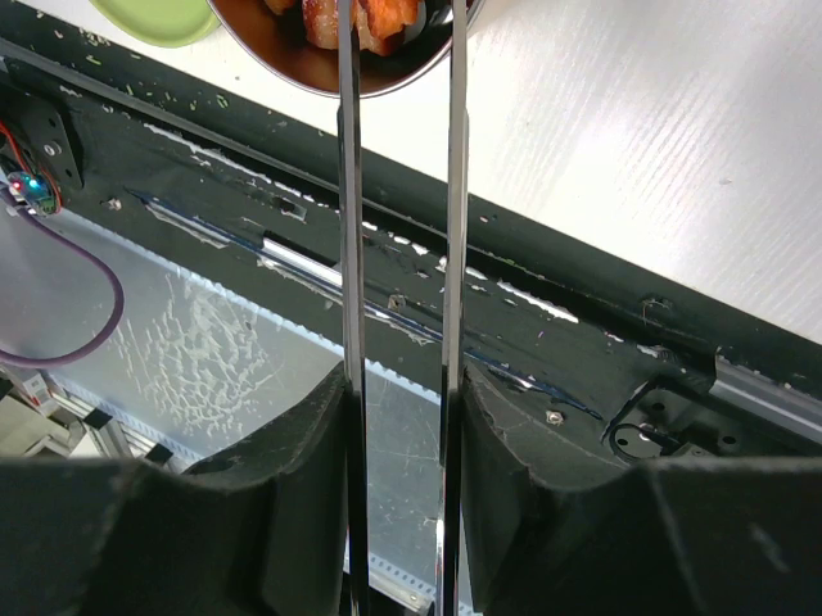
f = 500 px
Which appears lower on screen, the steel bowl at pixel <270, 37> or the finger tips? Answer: the finger tips
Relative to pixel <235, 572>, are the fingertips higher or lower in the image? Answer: higher
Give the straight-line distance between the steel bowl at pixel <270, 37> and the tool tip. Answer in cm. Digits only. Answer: 13.5
